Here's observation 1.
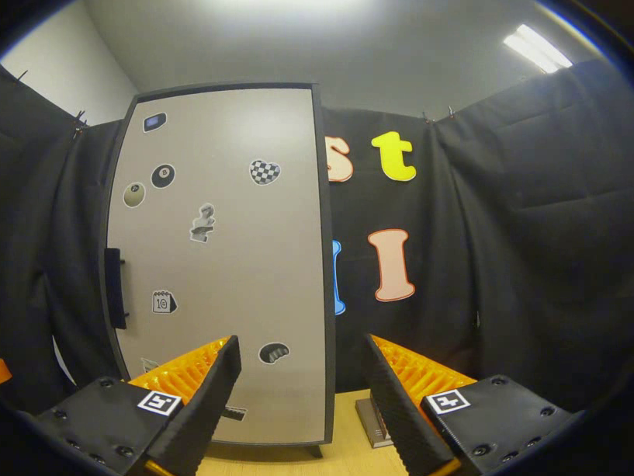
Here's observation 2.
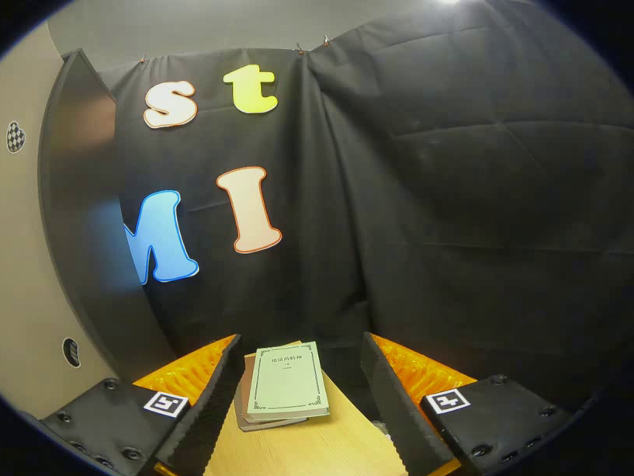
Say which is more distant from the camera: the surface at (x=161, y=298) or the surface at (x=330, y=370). the surface at (x=330, y=370)
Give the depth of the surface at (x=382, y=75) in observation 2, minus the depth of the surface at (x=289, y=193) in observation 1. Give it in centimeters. 25.7cm
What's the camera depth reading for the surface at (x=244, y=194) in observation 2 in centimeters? 78.1cm
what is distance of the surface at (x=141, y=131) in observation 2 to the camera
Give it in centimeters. 59.7cm
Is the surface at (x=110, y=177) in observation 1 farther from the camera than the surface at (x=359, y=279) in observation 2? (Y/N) N
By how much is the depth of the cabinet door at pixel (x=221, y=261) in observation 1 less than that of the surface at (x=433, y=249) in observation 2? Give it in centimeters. 28.6cm
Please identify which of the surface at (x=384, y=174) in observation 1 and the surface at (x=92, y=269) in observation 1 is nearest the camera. the surface at (x=92, y=269) in observation 1
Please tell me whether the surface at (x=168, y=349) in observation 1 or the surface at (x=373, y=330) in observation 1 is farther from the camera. the surface at (x=373, y=330) in observation 1
